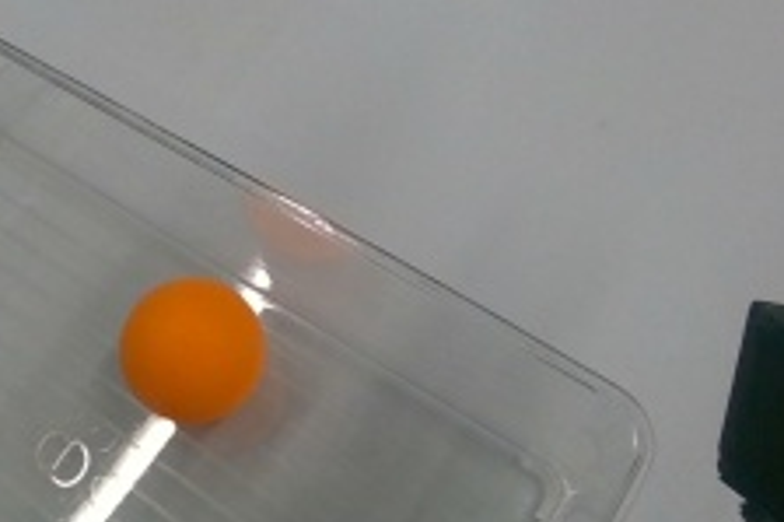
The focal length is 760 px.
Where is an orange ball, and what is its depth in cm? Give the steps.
Position in the image: (194, 345)
Edges: (120, 350), (264, 350)
Span in the image = 264 - 120 = 144 px
Physical span: about 4.0 cm
Depth = focal length * physical span / span in the image = 760 * 4.0 / 144 = 21.1 cm
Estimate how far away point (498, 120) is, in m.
0.258
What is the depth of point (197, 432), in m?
0.232
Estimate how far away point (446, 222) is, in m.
0.247
